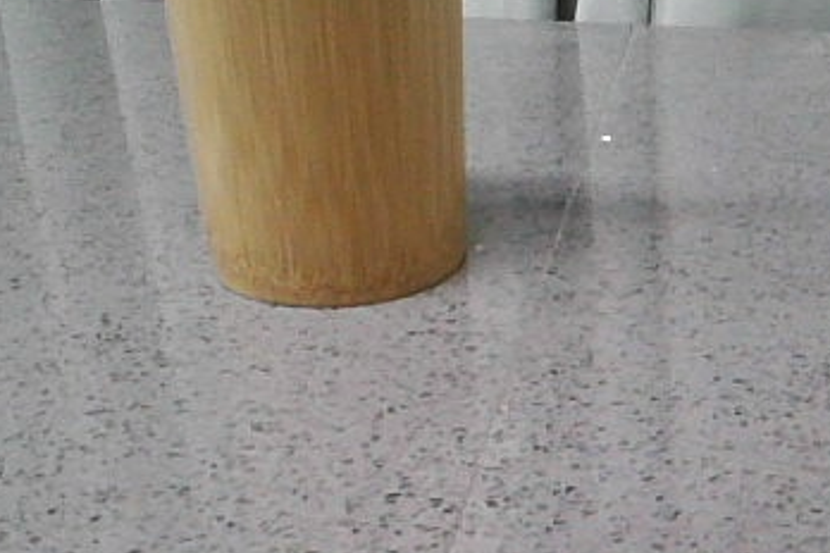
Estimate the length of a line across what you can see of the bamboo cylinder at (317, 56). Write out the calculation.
Physical size: about 7.8 cm
Opposite edges: (174, 61), (463, 52)
Size in pixels = sqrt((463 - 174)^2 + (61 - 52)^2) = 289 px
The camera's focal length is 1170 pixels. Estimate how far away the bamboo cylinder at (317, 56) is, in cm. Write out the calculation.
Distance from the camera = focal length * physical size / size in pixels = 1170 * 7.8 / 289 = 31.6 cm
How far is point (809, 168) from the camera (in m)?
0.450
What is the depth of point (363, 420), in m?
0.286
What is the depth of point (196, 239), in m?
0.381
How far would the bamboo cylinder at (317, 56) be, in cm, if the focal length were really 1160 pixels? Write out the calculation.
Distance from the camera = focal length * physical size / size in pixels = 1160 * 7.8 / 289 = 31.3 cm
